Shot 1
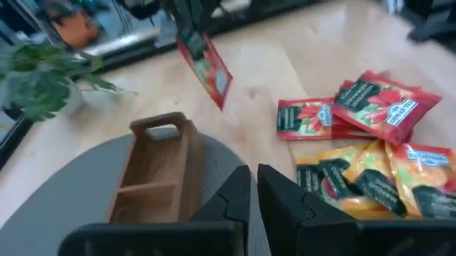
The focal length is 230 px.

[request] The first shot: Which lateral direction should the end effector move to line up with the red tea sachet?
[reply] right
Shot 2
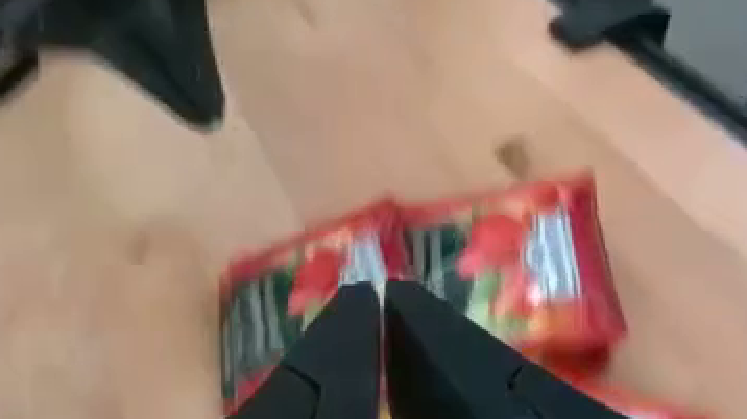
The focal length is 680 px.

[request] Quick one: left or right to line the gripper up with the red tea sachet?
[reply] right
